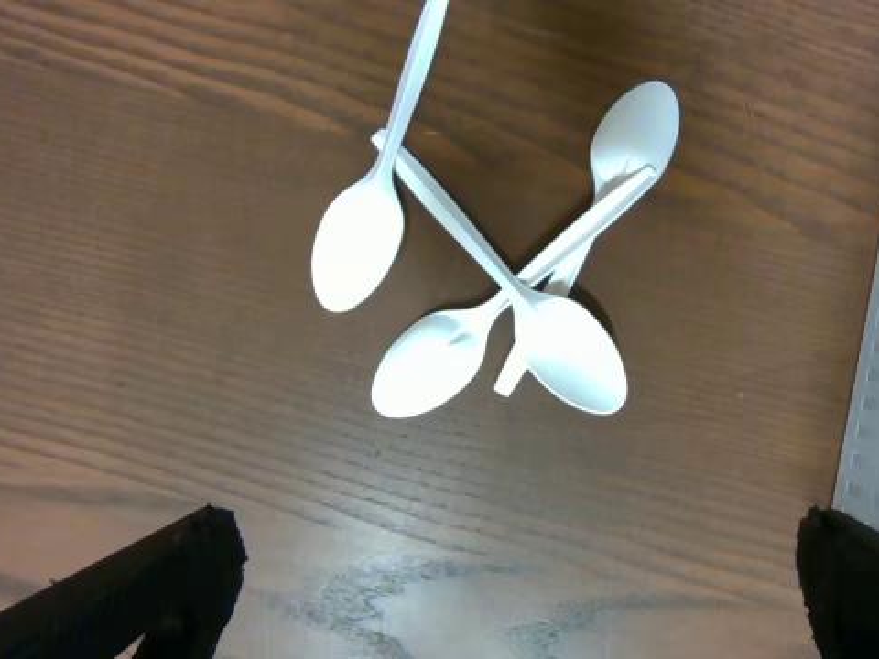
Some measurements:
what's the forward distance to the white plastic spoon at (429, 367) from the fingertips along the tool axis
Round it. 7 inches.
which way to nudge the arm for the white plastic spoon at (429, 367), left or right Left.
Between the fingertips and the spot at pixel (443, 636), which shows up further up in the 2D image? The fingertips.
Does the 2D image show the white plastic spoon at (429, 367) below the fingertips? No.
